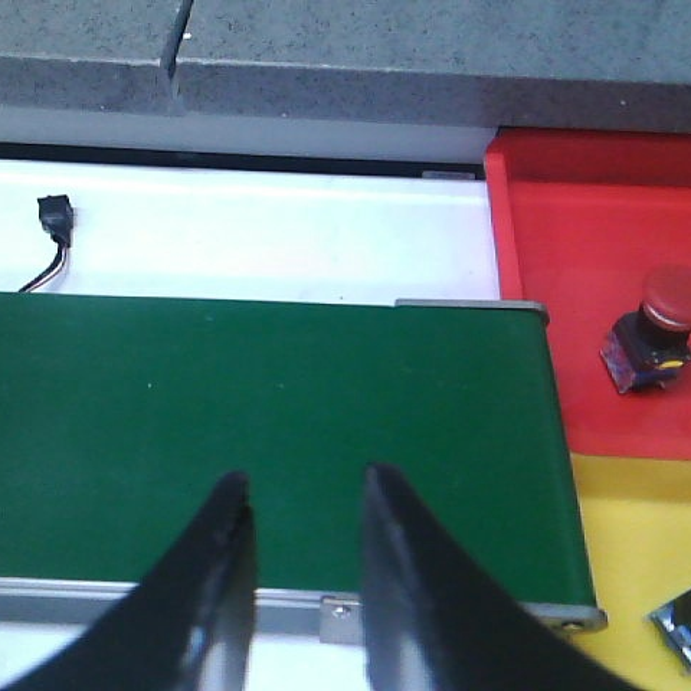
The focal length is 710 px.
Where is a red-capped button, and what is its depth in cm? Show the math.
Position in the image: (680, 298)
Edge pixels: (681, 265), (681, 330)
Apparent span = 330 − 265 = 65 px
Actual span ≈ 3.5 cm
Distance from the camera = focal length × actual span ÷ apparent span = 710 × 3.5 ÷ 65 = 38.2 cm
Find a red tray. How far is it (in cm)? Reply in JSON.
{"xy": [593, 208], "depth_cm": 50.3}
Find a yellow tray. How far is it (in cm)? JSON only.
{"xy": [661, 518], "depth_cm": 36.9}
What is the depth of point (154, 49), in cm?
45.7
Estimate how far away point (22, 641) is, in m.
0.340
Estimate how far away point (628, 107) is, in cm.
45.3
